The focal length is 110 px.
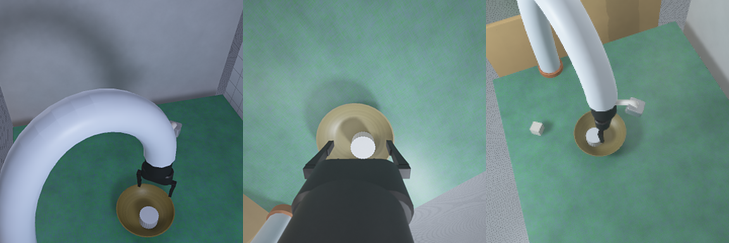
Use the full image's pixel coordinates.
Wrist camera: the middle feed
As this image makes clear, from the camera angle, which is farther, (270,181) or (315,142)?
(270,181)

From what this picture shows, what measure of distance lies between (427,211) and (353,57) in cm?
222.3

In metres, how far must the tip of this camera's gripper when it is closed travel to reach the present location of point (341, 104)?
0.12

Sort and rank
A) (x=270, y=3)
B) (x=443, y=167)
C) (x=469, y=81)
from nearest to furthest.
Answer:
(x=270, y=3) < (x=469, y=81) < (x=443, y=167)

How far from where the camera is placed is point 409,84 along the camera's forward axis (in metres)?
0.24

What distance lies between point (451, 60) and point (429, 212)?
216.7cm

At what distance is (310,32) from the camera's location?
212mm

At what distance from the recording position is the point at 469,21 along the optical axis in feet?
0.69

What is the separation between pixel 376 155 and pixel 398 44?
0.799 ft

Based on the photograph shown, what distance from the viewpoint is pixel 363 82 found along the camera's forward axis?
23.7cm

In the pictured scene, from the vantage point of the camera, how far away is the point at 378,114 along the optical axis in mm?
223

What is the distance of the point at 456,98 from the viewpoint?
249 millimetres

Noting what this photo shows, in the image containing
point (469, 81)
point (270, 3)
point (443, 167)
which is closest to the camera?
point (270, 3)

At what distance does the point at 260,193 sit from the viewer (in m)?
0.31

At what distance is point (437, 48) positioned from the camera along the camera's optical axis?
0.728 ft

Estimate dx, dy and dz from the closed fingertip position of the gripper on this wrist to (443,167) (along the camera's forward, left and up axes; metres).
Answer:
(0.127, -0.219, -0.091)

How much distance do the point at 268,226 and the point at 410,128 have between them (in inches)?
16.92

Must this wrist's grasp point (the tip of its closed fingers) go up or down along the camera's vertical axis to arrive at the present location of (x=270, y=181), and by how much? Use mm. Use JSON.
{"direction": "down", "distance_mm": 130}

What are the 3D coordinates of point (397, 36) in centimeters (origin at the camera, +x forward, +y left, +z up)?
(21.5, -6.5, 16.5)

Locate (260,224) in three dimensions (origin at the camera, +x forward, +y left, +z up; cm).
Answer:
(40.6, 38.3, -37.7)

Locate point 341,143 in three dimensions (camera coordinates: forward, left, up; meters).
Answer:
(0.270, 0.057, -0.052)

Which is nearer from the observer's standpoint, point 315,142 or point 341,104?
point 341,104

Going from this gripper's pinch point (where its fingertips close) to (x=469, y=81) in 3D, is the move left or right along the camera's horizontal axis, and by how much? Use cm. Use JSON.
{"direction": "right", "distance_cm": 23.5}

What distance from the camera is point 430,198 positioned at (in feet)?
1.07

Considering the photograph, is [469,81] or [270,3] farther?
[469,81]

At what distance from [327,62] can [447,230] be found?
274.2 centimetres

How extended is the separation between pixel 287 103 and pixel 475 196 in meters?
2.43
